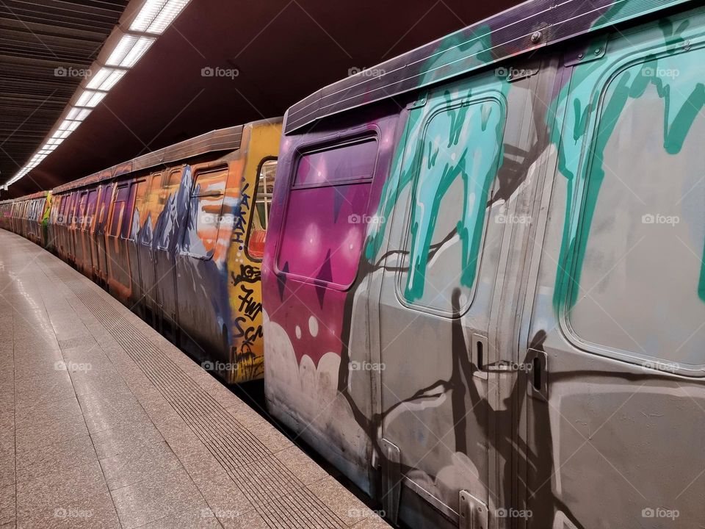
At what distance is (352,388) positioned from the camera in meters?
2.83

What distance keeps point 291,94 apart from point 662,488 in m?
12.5

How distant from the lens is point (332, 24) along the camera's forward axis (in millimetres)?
8938

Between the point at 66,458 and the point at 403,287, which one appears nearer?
the point at 403,287

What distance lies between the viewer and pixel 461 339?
208 centimetres

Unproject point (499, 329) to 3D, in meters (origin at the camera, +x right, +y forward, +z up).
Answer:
(0.56, 1.90, -0.25)

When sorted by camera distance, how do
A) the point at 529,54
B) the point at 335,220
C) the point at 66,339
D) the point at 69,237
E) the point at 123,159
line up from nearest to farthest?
the point at 529,54, the point at 335,220, the point at 66,339, the point at 69,237, the point at 123,159

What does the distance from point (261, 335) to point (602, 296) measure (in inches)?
148

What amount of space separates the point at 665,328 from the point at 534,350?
1.41 feet

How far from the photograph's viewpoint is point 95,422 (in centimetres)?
355

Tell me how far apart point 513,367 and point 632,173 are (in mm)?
778

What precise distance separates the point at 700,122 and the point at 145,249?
7.24m

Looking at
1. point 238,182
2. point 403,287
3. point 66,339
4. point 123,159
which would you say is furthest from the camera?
point 123,159

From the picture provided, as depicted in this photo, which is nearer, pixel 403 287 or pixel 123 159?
pixel 403 287

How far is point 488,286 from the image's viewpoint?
198cm

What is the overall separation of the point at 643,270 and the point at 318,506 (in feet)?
5.77

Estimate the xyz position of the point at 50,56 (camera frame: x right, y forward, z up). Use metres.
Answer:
(-6.09, 9.98, 4.20)

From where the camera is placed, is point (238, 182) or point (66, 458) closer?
point (66, 458)

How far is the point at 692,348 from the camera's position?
54.8 inches

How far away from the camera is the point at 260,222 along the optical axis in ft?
15.8

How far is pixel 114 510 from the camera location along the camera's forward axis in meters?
2.51

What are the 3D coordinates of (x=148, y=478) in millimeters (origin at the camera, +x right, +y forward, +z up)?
(-1136, 2760, -1193)

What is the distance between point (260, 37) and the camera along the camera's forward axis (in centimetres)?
978
